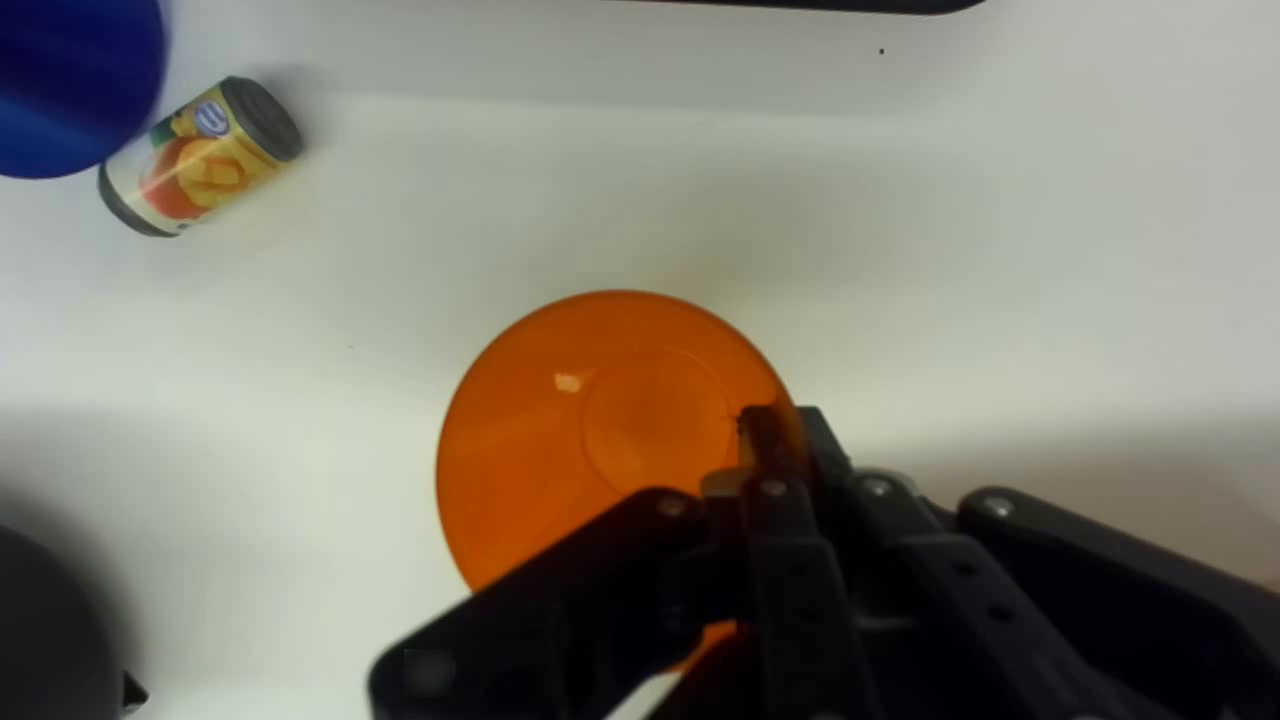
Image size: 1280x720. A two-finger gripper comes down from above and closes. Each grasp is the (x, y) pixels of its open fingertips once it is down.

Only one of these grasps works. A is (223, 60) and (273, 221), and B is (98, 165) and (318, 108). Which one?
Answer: A

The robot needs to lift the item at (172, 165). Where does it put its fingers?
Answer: [[168, 99], [264, 232]]

